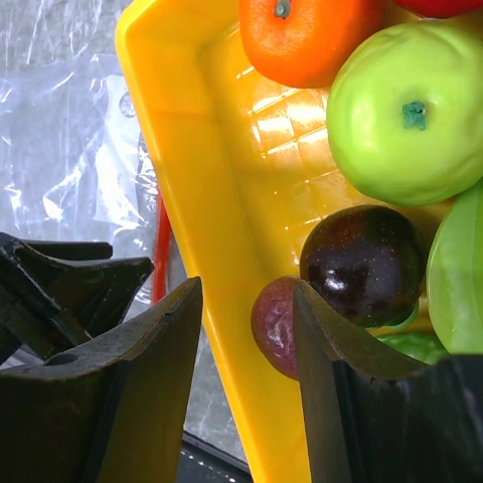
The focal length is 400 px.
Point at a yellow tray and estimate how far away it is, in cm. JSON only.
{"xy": [236, 141], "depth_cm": 28.1}
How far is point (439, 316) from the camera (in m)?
0.187
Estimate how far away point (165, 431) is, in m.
0.098
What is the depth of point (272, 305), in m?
0.237
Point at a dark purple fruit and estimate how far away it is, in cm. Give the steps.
Location: (364, 254)
Opposite edges: (325, 219), (415, 307)
Apparent size = √((415 − 325)² + (307 − 219)²) = 126 px
True size ≈ 6.4 cm
Distance from the camera = focal length × true size / apparent size = 400 × 6.4 / 126 = 20.3 cm
